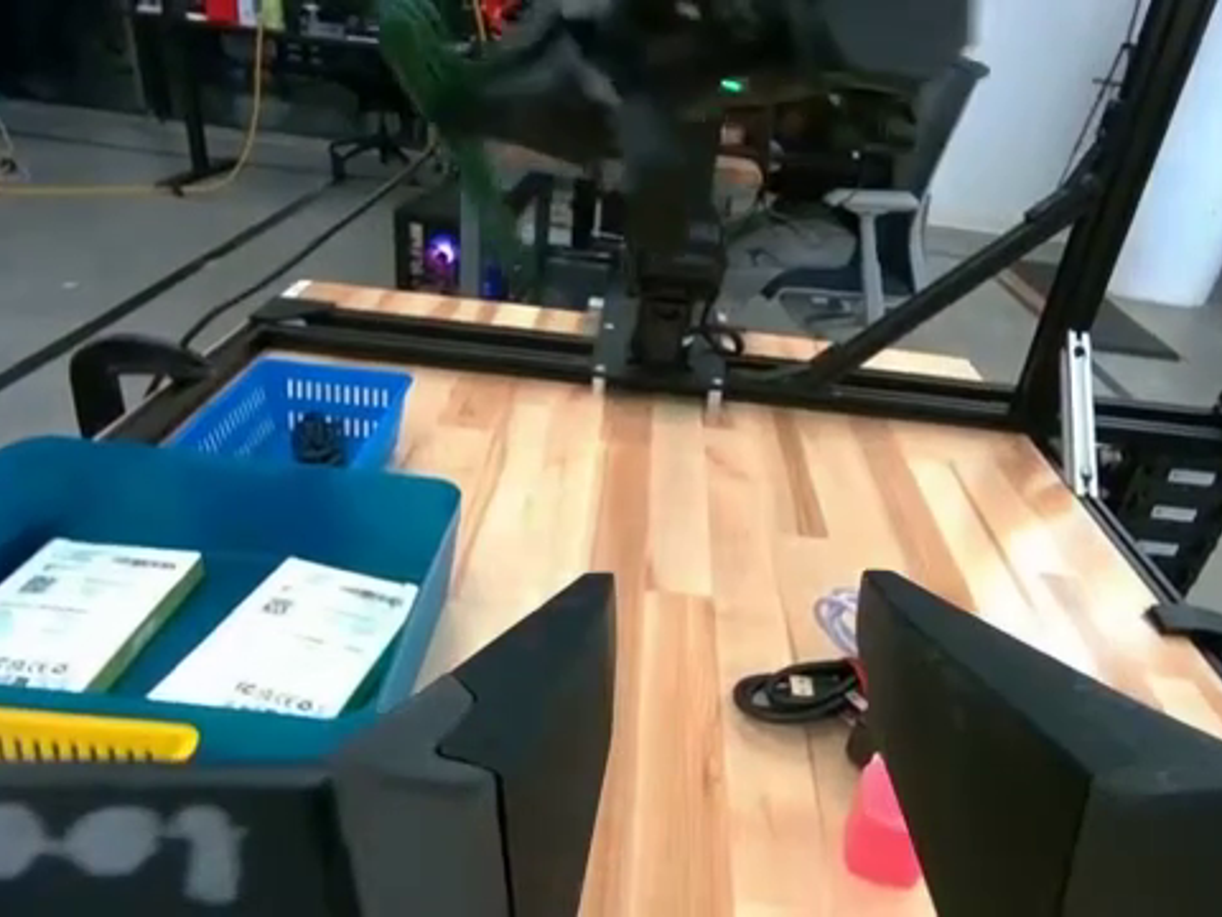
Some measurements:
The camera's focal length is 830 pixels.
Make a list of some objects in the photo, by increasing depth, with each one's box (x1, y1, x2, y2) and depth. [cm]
coiled black cable: [733, 660, 863, 726], 44.0 cm
blue storage bin: [168, 357, 412, 469], 59.8 cm
coiled black cable: [290, 413, 349, 466], 60.6 cm

